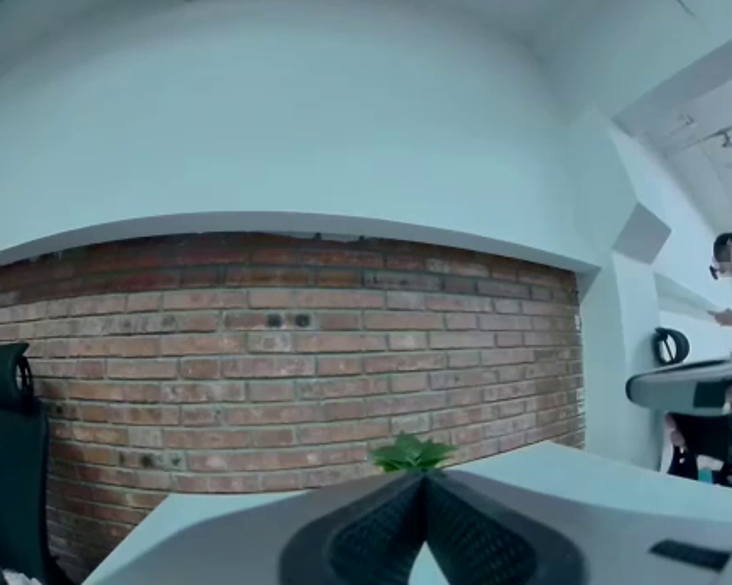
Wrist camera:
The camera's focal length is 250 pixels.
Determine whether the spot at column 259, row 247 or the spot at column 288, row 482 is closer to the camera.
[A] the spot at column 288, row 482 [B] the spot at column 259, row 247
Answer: A
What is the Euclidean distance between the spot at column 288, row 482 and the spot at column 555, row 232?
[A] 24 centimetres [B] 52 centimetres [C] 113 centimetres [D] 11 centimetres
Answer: C
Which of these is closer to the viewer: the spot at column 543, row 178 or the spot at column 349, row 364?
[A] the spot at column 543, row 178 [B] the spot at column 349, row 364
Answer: B
